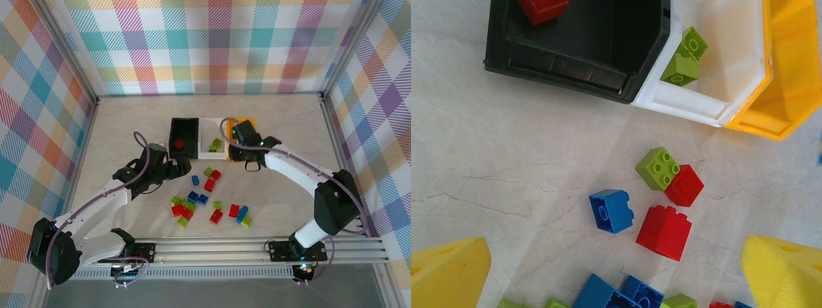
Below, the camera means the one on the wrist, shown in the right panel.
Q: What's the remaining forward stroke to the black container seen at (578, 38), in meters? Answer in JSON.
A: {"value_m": 0.19}
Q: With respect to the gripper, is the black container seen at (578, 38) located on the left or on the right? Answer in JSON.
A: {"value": "left"}
